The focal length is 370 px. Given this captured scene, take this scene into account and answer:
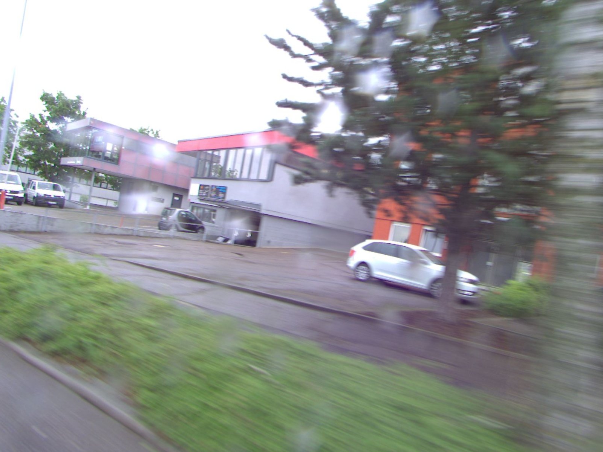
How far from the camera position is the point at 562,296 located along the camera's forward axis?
2158 millimetres

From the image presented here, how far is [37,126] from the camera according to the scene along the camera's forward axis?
122 ft

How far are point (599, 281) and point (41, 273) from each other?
19.8 feet

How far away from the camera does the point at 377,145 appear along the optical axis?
4.95 meters

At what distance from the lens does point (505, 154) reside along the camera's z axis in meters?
4.67

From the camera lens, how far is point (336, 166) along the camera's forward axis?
18.4 ft

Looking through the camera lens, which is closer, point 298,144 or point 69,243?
point 298,144

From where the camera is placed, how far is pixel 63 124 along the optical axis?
1469 inches

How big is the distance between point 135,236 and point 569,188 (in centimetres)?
1670

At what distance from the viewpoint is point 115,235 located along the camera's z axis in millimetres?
15994

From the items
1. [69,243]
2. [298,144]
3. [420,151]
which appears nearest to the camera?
[420,151]

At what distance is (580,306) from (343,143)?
366 cm

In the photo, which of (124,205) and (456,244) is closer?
(456,244)

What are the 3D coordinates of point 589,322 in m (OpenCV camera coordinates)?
(1.67, 0.54, 2.05)

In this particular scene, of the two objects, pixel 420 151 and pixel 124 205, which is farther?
pixel 124 205

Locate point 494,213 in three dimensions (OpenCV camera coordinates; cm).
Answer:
(299, -18, 562)

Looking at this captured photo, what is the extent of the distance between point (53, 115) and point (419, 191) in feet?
132

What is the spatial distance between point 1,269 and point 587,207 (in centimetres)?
685

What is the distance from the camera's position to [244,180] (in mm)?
22557

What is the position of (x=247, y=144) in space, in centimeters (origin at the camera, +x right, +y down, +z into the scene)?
(-327, -475, 2282)

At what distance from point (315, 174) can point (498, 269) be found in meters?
10.4

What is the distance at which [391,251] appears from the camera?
38.6ft

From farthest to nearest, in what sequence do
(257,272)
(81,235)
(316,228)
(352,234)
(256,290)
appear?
(352,234) → (316,228) → (81,235) → (257,272) → (256,290)
